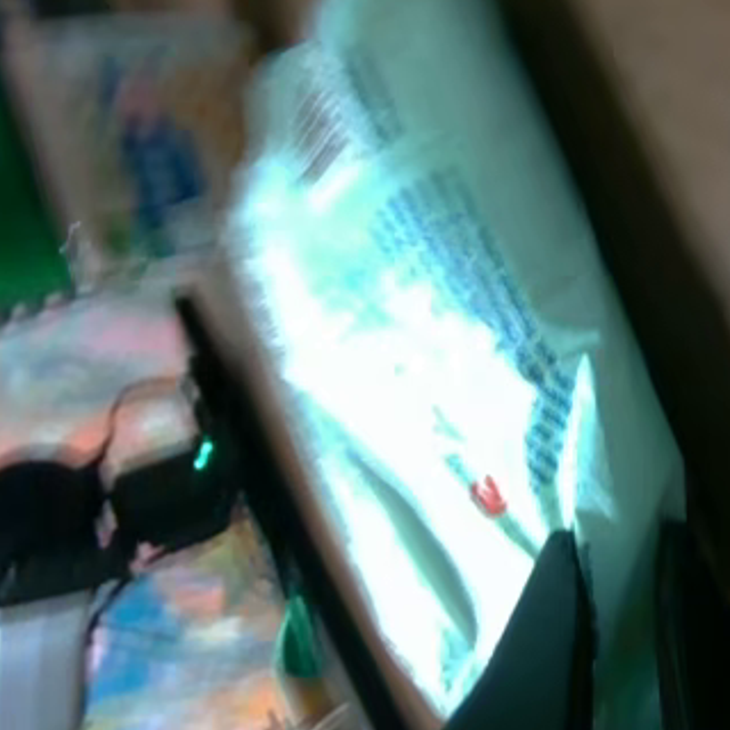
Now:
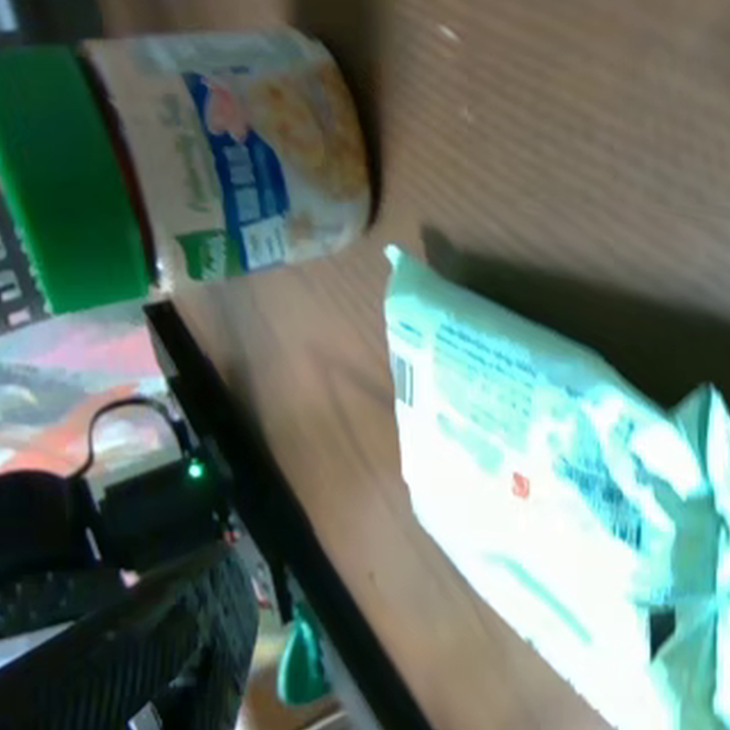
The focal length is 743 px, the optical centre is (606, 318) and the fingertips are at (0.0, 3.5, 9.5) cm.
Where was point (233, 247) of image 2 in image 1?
[151, 224]
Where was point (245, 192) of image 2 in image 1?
[159, 174]
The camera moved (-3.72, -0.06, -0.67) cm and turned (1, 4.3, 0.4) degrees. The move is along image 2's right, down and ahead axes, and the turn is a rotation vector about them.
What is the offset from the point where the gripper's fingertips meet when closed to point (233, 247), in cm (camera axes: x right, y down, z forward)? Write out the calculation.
Match in image 1: (151, 224)
Lens distortion: small
Without the rotation = (151, 224) rotated by (-1, -4.3, -0.4) degrees = (71, 236)
Parallax in x = 71 - 233 = -162 px
Pixels from centre = 71 - 606 = -535 px
Depth = (focal length * move right - pixels from centre * move ahead) / parallax = (743 * (-3.72) - (-535) * (-0.67)) / (-162) = (-2763.96 - 358.45) / (-162) = -3122.41 / (-162) = 19.3 cm
Right of the camera = (x - centre x) * depth / focal length = (233 - 606) * 19.3 / 743 = -9.7 cm
Down from the camera = (y - centre y) * depth / focal length = (247 - 318) * 19.3 / 743 = -1.8 cm
From the fingertips = (right, down, depth) - fingertips = (-9.7, -1.8, 19.3) - (0.0, 3.5, 9.5) = (-9.7, -5.3, 9.8) cm
Would closing now pinch that exact spot? no
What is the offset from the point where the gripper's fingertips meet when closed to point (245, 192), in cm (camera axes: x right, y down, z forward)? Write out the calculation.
Match in image 1: (159, 174)
Lens distortion: small
Without the rotation = (159, 174) rotated by (-1, -4.3, -0.4) degrees = (80, 184)
Parallax in x = 80 - 245 = -165 px
Pixels from centre = 80 - 606 = -526 px
Depth = (focal length * move right - pixels from centre * move ahead) / parallax = (743 * (-3.72) - (-526) * (-0.67)) / (-165) = (-2763.96 - 352.42) / (-165) = -3116.38 / (-165) = 18.9 cm
Right of the camera = (x - centre x) * depth / focal length = (245 - 606) * 18.9 / 743 = -9.2 cm
Down from the camera = (y - centre y) * depth / focal length = (192 - 318) * 18.9 / 743 = -3.2 cm
From the fingertips = (right, down, depth) - fingertips = (-9.2, -3.2, 18.9) - (0.0, 3.5, 9.5) = (-9.2, -6.7, 9.4) cm
Would closing now pinch that exact spot? no
